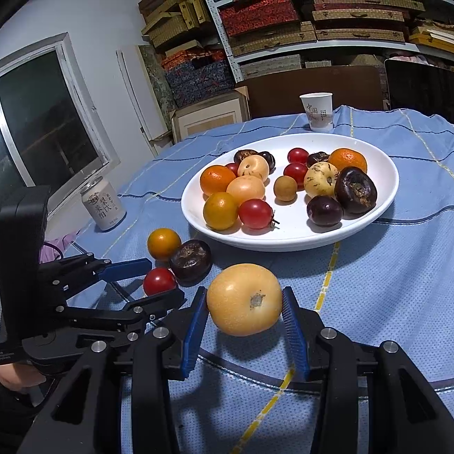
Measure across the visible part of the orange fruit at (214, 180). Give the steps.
Physical span ≈ 4.2 cm
Edge pixels: (203, 192), (227, 167)
Apparent span = √((227 - 203)² + (192 - 167)²) = 35 px
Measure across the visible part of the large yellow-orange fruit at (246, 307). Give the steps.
Physical span ≈ 3.9 cm
Edge pixels: (235, 265), (254, 333)
Apparent span = √((254 - 235)² + (333 - 265)²) = 71 px
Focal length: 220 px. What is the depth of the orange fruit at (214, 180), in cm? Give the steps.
Depth = focal length × physical span / apparent span = 220 × 4.2 / 35 = 26.4 cm
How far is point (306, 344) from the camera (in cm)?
7.1
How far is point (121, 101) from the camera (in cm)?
107.0
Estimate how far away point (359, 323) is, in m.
0.12
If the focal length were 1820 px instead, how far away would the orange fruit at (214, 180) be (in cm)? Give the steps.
Depth = focal length × physical span / apparent span = 1820 × 4.2 / 35 = 218.4 cm
